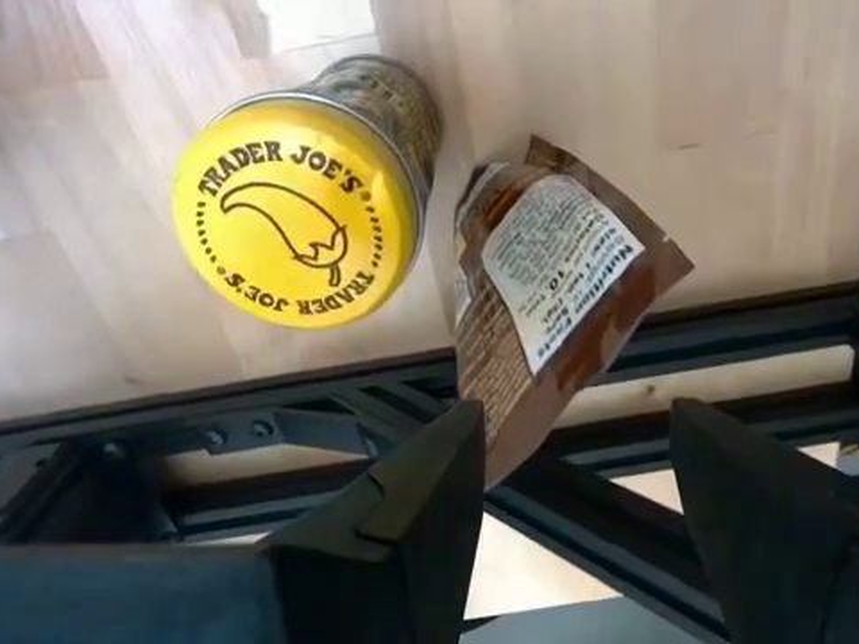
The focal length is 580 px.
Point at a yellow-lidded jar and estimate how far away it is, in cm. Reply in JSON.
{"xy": [303, 179], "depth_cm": 11.2}
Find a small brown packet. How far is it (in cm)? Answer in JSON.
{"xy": [569, 262], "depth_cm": 14.2}
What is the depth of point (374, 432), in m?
0.220
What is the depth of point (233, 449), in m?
0.245
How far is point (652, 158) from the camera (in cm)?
22.3
